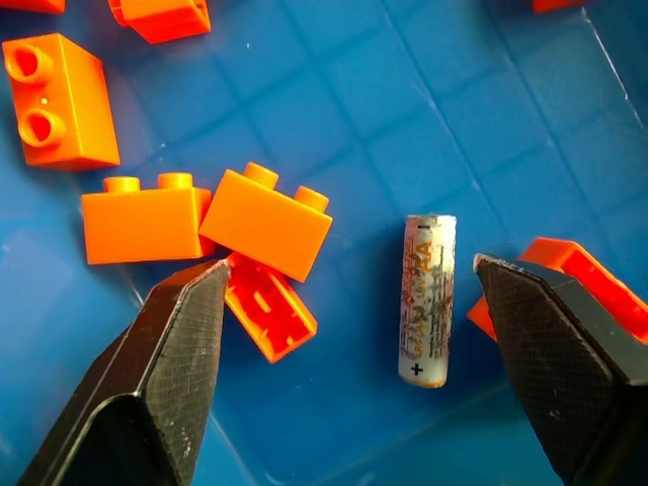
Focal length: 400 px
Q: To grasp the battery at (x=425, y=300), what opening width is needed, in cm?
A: 1.3 cm.
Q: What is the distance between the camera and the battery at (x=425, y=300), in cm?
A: 10.8 cm.
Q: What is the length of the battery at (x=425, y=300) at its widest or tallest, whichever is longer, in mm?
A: 47 mm.
